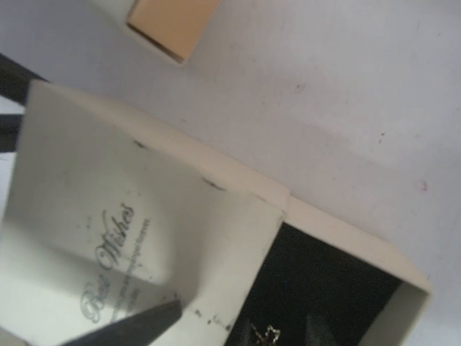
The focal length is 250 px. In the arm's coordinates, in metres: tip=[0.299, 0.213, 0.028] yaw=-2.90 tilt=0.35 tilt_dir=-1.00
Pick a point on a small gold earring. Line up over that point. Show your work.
Small gold earring: at (268, 341)
Going straight down, the gripper lands at: (268, 306)
Gap right in the image ≈ -0.001 m
Gap up in the image ≈ -0.015 m
Image right, in the arm's axes = (cos(yaw), sin(yaw)) = (cos(-2.90), sin(-2.90)) = (-0.971, -0.239)
Image up, in the arm's axes = (-sin(yaw), cos(yaw)) = (0.239, -0.971)
Move = gap right × image right + gap up × image up = -0.001 × (-0.971, -0.239) + (-0.015) × (0.239, -0.971) = (-0.003, 0.015) m
Target = tip + move = (0.299, 0.213) + (-0.003, 0.015) = (0.296, 0.228) m
Length of the move = √((-0.003)² + 0.015²) = 0.015 m
Lined up before moving (within 0.02 m)? 0.015 < 0.02, so yes
